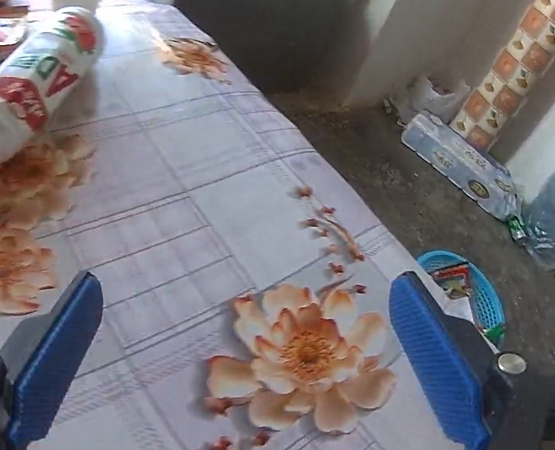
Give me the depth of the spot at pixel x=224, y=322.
256 millimetres
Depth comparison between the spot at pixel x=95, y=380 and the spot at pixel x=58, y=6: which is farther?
the spot at pixel x=58, y=6
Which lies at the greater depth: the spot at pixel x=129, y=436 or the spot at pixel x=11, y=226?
the spot at pixel x=11, y=226
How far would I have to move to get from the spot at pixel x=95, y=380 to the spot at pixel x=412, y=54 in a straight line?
1518 millimetres
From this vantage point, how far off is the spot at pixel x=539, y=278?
1250 millimetres
